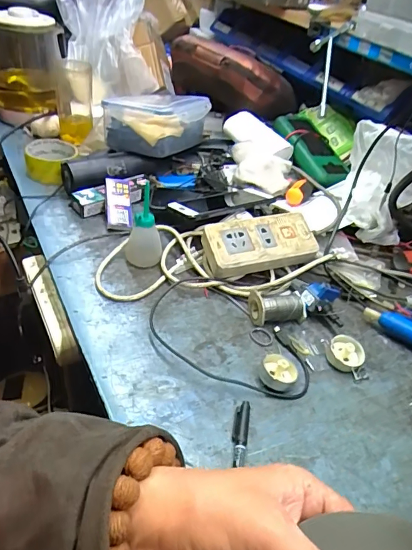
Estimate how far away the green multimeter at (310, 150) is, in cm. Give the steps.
Edges: (280, 116), (334, 184)
True size ≈ 16.6 cm
Apparent size = √((334 − 280)² + (184 − 116)²) = 87 px
Focal length ≈ 440 px
Distance from the camera = focal length × true size / apparent size = 440 × 16.6 / 87 = 84.0 cm
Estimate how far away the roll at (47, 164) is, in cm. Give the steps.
Edges: (24, 154), (77, 154)
True size ≈ 9.2 cm
Apparent size = 77 − 24 = 53 px
Distance from the camera = focal length × true size / apparent size = 440 × 9.2 / 53 = 76.4 cm
